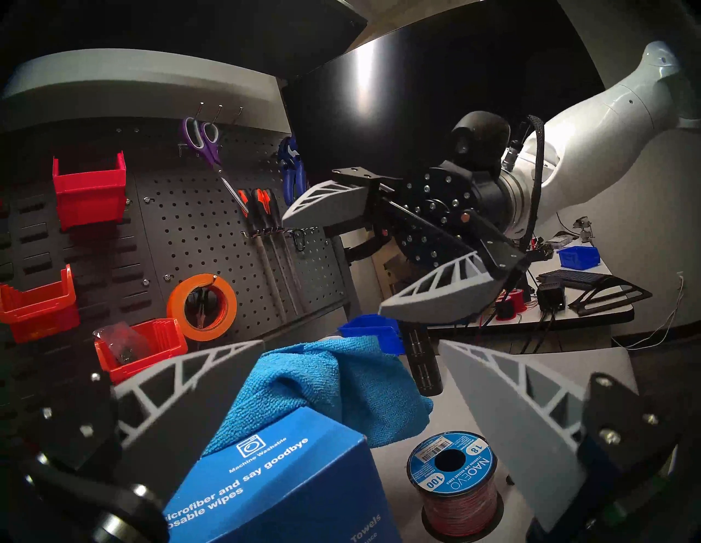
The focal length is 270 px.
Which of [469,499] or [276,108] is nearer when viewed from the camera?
[469,499]

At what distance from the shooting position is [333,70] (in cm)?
50.2

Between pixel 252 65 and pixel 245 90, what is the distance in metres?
0.167

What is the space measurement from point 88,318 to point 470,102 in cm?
73.7

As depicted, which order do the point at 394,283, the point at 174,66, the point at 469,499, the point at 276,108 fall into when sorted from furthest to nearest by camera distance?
the point at 394,283, the point at 276,108, the point at 174,66, the point at 469,499

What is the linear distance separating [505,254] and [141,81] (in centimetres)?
88.4

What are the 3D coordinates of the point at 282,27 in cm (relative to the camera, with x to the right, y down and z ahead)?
(-16.0, -58.2, 53.6)

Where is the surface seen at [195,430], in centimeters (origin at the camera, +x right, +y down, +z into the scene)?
(-4.4, 4.6, 6.9)

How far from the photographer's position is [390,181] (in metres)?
0.208

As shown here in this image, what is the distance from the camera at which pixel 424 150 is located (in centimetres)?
48.0

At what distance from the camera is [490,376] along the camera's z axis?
7.5cm

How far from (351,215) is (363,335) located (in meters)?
0.486

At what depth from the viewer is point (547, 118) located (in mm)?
390

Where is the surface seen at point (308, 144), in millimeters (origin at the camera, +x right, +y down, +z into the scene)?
(-89, -277, 558)

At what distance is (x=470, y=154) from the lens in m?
0.165

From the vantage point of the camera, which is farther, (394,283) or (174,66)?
(394,283)

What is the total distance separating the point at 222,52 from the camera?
55.7 centimetres

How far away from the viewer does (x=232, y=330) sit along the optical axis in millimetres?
528

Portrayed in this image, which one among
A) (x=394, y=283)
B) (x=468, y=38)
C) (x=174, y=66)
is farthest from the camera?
(x=394, y=283)

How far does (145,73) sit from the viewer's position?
55.1cm

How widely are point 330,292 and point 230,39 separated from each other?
2.246ft

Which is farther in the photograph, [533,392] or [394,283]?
[394,283]

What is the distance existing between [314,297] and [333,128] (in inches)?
16.00
